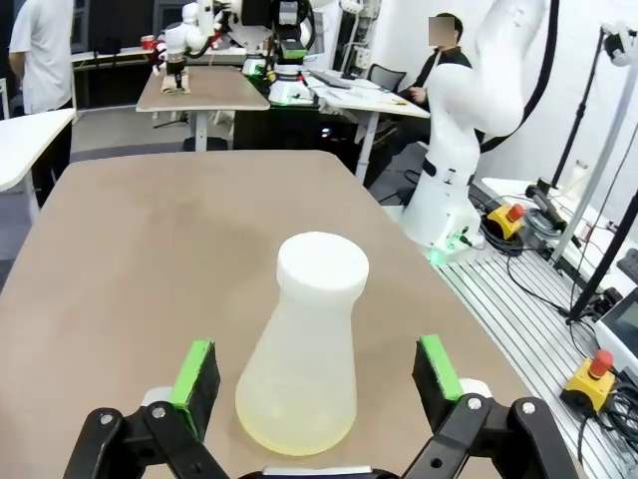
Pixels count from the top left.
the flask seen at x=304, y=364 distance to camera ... 20.7 centimetres
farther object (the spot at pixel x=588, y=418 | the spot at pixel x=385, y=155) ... the spot at pixel x=385, y=155
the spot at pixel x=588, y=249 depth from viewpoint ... 82.2 centimetres
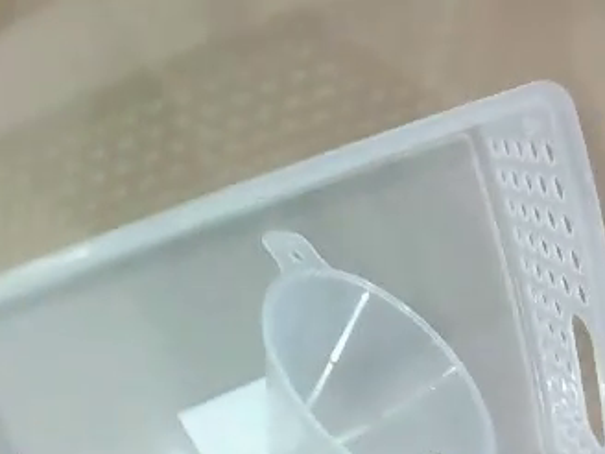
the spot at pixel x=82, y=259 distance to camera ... 19.3 centimetres
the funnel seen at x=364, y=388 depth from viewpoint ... 27.8 centimetres
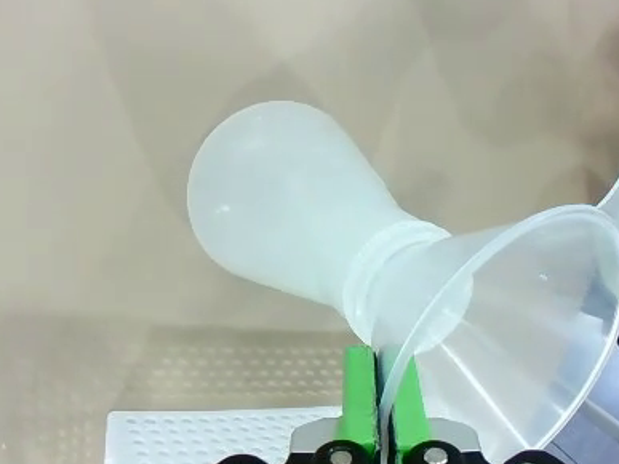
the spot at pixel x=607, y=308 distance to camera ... 16.0 centimetres
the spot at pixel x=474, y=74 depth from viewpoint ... 37.4 centimetres
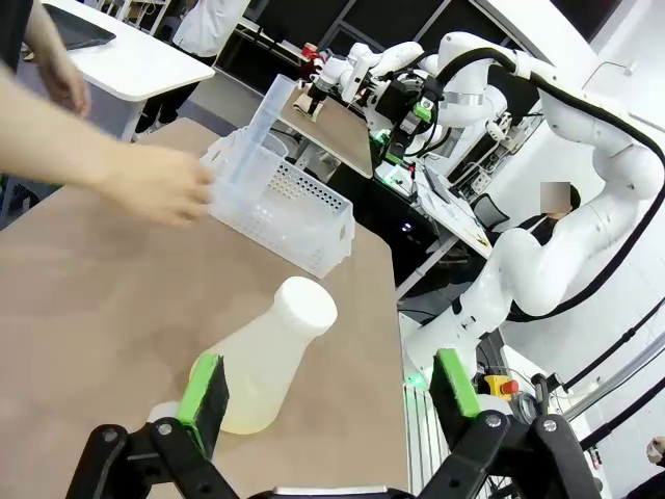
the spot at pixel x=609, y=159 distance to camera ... 58.8 centimetres
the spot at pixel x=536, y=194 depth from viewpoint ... 361.3 centimetres
